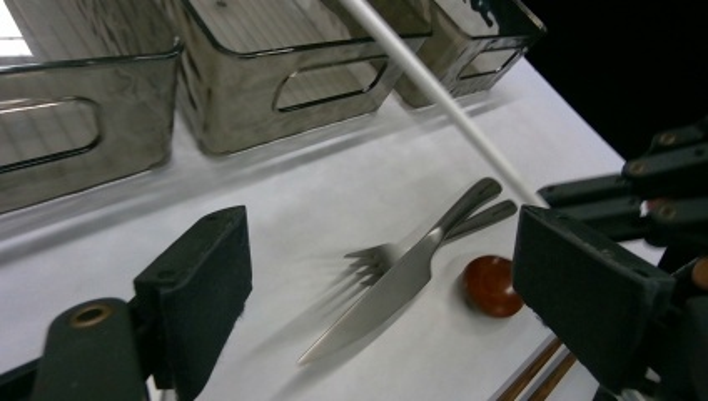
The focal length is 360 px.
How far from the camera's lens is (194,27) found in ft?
0.506

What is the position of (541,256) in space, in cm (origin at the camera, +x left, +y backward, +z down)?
(-4.5, -8.5, 1.3)

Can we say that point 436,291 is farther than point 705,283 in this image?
Yes

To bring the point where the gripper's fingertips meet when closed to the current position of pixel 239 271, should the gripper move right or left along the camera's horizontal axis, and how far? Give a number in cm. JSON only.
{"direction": "left", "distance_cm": 3.8}

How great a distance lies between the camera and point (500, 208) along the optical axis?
0.968 feet

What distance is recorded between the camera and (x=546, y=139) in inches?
15.63

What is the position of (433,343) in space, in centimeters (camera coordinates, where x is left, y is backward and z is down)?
(-4.6, -21.0, 8.3)

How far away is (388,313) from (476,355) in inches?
2.97

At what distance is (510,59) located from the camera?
35.0 centimetres

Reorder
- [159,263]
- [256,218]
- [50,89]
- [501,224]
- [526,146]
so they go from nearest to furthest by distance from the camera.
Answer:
[159,263]
[50,89]
[256,218]
[501,224]
[526,146]

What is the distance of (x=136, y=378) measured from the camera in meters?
0.048

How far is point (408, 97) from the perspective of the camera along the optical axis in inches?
12.18

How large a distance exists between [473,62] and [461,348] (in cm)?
22.3

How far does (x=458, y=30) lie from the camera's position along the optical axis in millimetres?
259

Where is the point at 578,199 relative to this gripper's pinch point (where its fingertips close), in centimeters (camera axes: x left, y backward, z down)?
(-9.1, -4.8, -0.8)

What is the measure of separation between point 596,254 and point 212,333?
0.080m

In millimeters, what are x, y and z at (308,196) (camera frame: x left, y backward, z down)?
(28, -226, -3)

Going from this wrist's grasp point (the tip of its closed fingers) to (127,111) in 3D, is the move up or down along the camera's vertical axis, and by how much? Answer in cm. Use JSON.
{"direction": "up", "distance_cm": 4.4}

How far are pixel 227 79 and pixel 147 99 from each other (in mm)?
34

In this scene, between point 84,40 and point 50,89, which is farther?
point 84,40

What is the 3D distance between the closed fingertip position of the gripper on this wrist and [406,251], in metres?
0.127

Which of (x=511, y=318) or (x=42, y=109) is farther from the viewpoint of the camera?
(x=511, y=318)

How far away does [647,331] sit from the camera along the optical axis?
0.063 meters

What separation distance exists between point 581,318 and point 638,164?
12.6cm

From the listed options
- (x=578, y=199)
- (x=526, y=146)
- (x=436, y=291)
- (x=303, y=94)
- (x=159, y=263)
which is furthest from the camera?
(x=526, y=146)

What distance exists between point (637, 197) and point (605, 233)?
0.99 inches

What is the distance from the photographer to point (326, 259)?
0.209m
